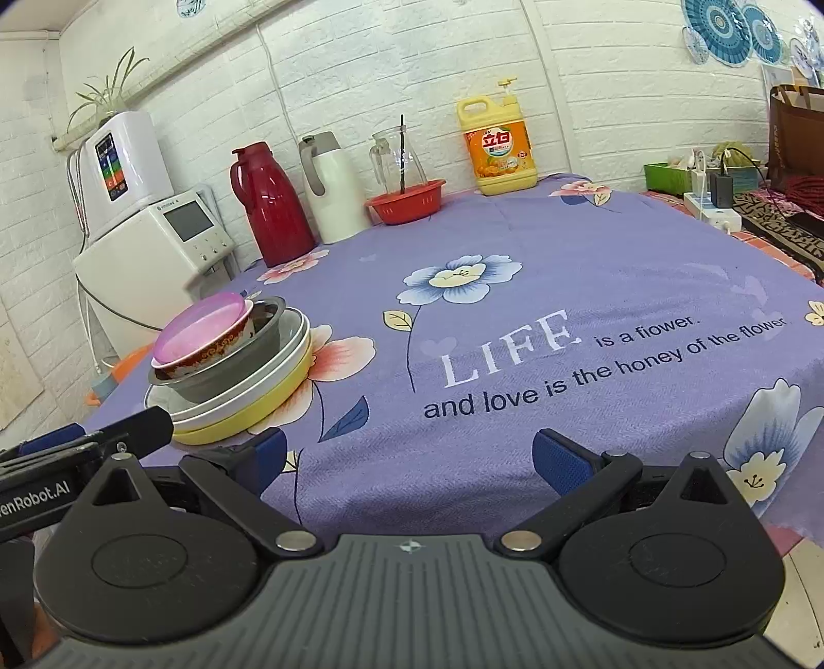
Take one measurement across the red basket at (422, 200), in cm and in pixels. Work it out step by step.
Physical size ≈ 14.3 cm
Edges: (377, 213), (441, 195)
Size in pixels = sqrt((441 - 377)^2 + (213 - 195)^2) = 66 px
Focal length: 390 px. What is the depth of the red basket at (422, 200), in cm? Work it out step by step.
Distance = focal length * physical size / size in pixels = 390 * 14.3 / 66 = 84.5 cm
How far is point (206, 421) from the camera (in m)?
0.25
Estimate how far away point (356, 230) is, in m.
0.84
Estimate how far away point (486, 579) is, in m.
0.05
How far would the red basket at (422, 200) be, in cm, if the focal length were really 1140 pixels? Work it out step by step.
Distance = focal length * physical size / size in pixels = 1140 * 14.3 / 66 = 247.0 cm
